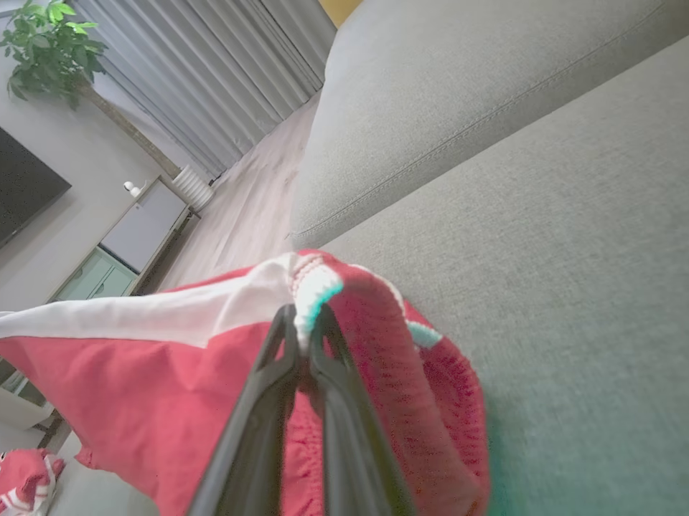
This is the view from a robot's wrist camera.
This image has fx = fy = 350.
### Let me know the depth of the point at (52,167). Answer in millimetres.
Roughly 2405 mm from the viewpoint.

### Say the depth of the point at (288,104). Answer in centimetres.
About 351.2 cm.

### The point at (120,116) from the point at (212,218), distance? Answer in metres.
The distance is about 1.304 m.

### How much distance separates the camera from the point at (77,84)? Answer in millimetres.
2706 mm from the camera.

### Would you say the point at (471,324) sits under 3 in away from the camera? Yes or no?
no

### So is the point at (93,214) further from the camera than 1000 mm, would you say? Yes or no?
yes

